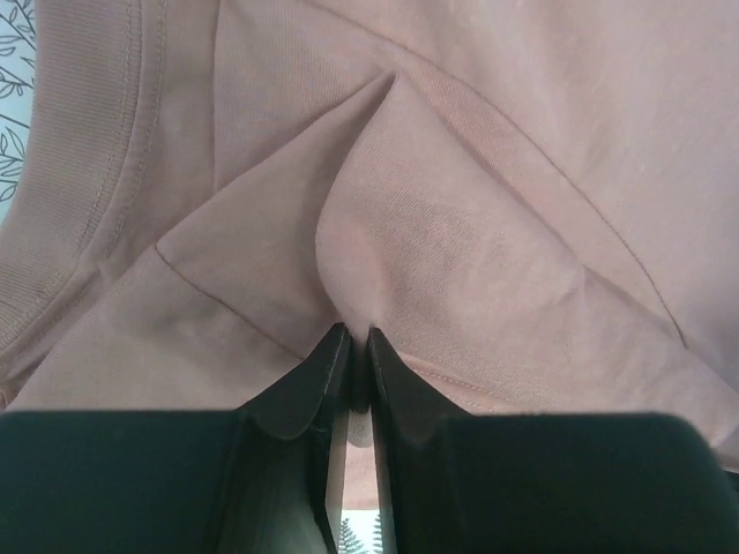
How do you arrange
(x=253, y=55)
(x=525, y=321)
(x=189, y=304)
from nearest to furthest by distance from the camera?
(x=253, y=55)
(x=189, y=304)
(x=525, y=321)

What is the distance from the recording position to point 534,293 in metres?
0.157

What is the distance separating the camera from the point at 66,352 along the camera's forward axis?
0.135 m

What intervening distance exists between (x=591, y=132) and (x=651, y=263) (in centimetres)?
6.0

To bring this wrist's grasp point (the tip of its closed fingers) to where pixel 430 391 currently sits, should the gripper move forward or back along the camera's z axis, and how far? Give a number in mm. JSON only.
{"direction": "back", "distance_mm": 59}

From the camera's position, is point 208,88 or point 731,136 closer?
point 208,88

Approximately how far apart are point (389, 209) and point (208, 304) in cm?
6.2

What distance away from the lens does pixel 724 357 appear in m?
0.205

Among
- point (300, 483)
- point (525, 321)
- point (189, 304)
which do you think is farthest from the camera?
point (525, 321)

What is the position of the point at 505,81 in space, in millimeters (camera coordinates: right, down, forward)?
(41, -57, 128)

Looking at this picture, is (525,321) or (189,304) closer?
(189,304)

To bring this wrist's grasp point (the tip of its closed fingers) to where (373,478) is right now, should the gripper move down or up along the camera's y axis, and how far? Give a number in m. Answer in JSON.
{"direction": "down", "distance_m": 0.066}

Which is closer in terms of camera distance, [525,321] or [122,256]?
[122,256]

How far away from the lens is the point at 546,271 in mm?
152

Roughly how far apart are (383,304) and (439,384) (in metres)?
0.044

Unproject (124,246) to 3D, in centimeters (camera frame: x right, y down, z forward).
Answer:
(-6.9, -1.0, 13.1)

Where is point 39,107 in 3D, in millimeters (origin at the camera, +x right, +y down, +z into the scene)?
(-81, -44, 113)

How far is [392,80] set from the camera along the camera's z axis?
12.1cm

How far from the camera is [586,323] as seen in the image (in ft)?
0.561

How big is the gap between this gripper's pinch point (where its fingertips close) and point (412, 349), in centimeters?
2.2

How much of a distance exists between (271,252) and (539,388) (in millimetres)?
121

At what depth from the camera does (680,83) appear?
138 millimetres

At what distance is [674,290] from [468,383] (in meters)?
0.090

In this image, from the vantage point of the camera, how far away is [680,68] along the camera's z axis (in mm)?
136

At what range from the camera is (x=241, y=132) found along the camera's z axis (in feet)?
0.404

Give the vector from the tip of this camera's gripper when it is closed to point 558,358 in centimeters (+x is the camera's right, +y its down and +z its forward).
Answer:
(7.9, 1.2, 2.8)
